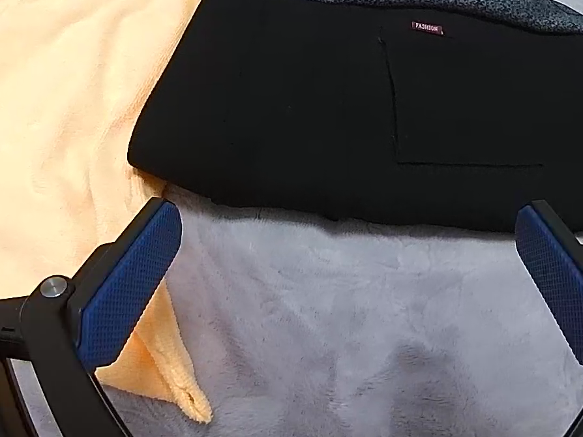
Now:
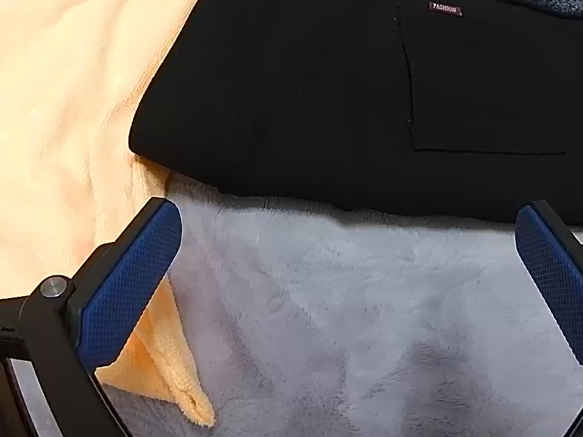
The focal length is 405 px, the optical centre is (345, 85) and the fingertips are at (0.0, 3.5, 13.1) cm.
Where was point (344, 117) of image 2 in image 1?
[331, 133]
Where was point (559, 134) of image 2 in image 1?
[537, 147]
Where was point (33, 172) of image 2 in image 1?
[36, 182]
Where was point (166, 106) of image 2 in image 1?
[162, 122]
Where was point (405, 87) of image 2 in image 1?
[389, 104]
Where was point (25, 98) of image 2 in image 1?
[26, 111]
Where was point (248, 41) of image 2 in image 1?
[239, 60]
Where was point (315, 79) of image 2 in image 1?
[303, 96]
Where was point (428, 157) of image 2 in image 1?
[411, 170]
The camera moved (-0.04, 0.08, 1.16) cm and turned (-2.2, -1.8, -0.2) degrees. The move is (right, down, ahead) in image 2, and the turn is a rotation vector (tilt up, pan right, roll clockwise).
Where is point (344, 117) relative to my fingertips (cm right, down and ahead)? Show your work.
Same point in image 1: (331, 133)
Lens distortion: small
Corrected for the turn = (331, 133) rotated by (2.2, 1.8, 0.2) degrees = (344, 117)
Disparity in x = 344 - 344 = 0 px, too small to triangulate
Depth: about 18.7 cm
Right of the camera = (x - centre x) * depth / focal length = (344 - 345) * 18.7 / 405 = 0.0 cm
Down from the camera = (y - centre y) * depth / focal length = (117 - 85) * 18.7 / 405 = 1.5 cm
Offset = (right, down, depth) - fingertips = (0.0, 1.5, 18.7) - (0.0, 3.5, 13.1) = (0.0, -2.0, 5.6) cm
If I closed now, would that point be between the fingertips? no
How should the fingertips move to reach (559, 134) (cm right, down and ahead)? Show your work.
Same point in image 1: (537, 147)
Lens distortion: too large to triangulate
Depth: about 20.8 cm
Right of the camera: about 12.2 cm
Down from the camera: about 2.8 cm
Offset = (right, down, depth) - fingertips = (12.2, 2.8, 20.8) - (0.0, 3.5, 13.1) = (12.2, -0.7, 7.7) cm
If I closed now, would that point be between the fingertips? no
